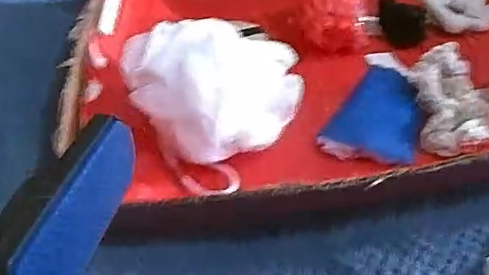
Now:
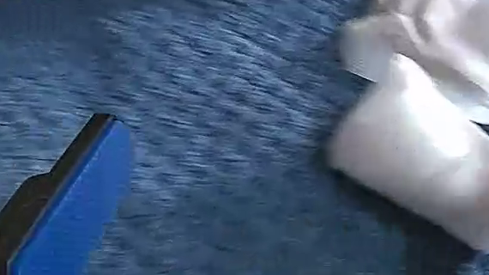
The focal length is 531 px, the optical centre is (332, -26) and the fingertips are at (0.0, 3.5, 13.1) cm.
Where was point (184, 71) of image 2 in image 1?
out of view
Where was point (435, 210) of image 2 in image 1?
out of view
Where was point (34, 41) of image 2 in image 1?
[295, 270]
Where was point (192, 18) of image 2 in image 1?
[395, 255]
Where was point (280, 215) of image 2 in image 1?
out of view
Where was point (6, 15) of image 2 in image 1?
[274, 253]
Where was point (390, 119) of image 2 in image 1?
out of view
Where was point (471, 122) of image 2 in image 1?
out of view
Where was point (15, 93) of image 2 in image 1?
out of view
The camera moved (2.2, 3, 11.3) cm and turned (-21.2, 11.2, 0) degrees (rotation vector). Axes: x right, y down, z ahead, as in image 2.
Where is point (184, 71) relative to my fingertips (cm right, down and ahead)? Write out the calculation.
Same point in image 1: out of view, so can't triangulate
Depth by eye ≈ 14.1 cm
Right of the camera ≈ -4.1 cm
Down from the camera ≈ 2.7 cm
Offset = (right, down, depth) - fingertips = (-4.1, 2.7, 14.1) - (0.0, 3.5, 13.1) = (-4.1, -0.8, 1.0) cm
If I closed now, would that point be between the fingertips? maybe
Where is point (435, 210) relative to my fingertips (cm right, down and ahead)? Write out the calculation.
Same point in image 1: out of view, so can't triangulate
Depth by eye ≈ 11.3 cm
Right of the camera ≈ 2.4 cm
Down from the camera ≈ 5.5 cm
Offset = (right, down, depth) - fingertips = (2.4, 5.5, 11.3) - (0.0, 3.5, 13.1) = (2.4, 2.0, -1.8) cm
If I closed now, would that point be between the fingertips? maybe
